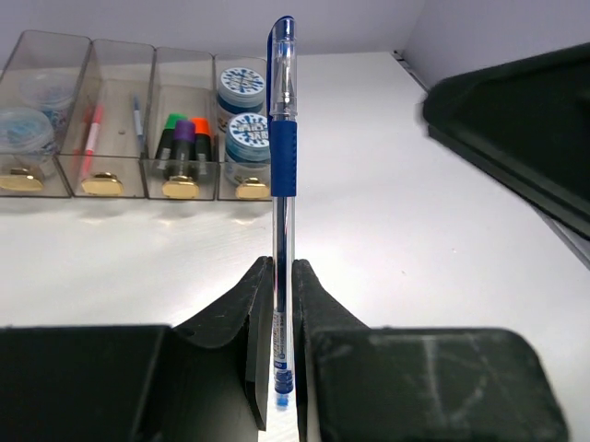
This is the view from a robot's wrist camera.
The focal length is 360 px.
Q1. farther from camera: the spot at pixel (310,227) or the spot at pixel (501,371)?
A1. the spot at pixel (310,227)

Q2. ok so the spot at pixel (32,398) and the spot at pixel (312,203), which one is further away from the camera in this shot
A2. the spot at pixel (312,203)

Q3. distance from camera to the spot at pixel (66,228), in cm?
A3. 37.7 centimetres

Q4. What's the depth of the spot at pixel (167,110) in this frame, in cm?
A4. 51.1 centimetres

